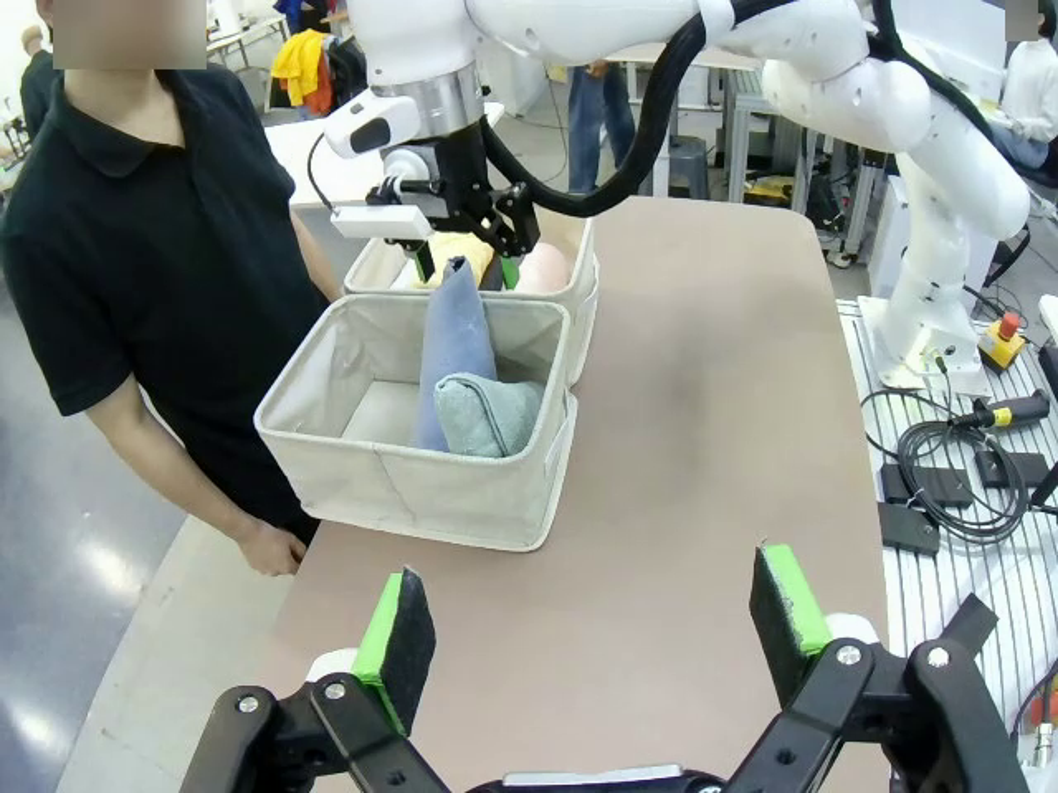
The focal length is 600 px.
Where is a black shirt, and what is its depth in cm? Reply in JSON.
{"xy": [156, 268], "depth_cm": 53.9}
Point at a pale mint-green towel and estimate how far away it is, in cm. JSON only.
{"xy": [486, 417], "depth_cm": 48.7}
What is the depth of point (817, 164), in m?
2.320
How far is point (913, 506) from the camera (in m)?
0.700
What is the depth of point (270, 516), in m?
0.825
